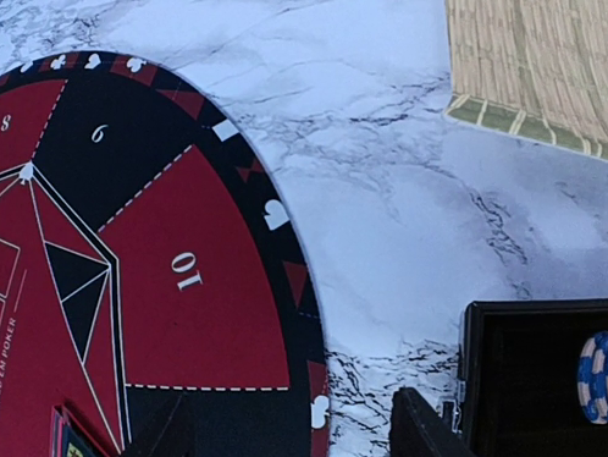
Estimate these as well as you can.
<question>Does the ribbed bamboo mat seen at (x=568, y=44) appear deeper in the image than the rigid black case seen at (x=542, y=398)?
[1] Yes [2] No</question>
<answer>[1]</answer>
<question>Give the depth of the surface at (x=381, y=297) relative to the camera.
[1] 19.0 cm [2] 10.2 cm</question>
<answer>[1]</answer>
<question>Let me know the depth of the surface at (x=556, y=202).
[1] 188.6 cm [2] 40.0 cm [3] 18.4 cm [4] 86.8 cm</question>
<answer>[3]</answer>
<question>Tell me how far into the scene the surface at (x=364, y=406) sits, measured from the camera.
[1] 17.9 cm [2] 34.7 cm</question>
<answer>[1]</answer>
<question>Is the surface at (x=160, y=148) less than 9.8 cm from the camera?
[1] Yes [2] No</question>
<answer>[2]</answer>
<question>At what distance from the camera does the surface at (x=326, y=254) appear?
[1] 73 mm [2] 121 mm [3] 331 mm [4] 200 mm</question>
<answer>[4]</answer>
